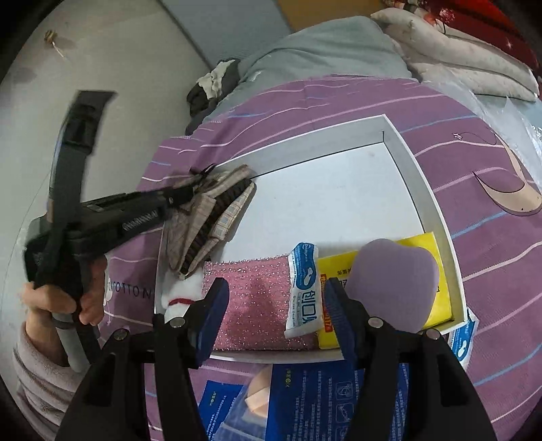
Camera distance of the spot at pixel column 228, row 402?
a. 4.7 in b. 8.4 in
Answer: a.
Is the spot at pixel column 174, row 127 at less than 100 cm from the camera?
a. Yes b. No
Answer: a.
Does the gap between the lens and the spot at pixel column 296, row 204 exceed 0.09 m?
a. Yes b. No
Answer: a.
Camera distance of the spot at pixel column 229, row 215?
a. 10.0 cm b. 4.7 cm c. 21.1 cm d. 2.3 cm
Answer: c.
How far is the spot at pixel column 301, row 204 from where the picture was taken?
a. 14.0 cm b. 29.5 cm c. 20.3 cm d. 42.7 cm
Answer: c.
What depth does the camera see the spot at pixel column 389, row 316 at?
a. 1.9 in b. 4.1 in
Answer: b.
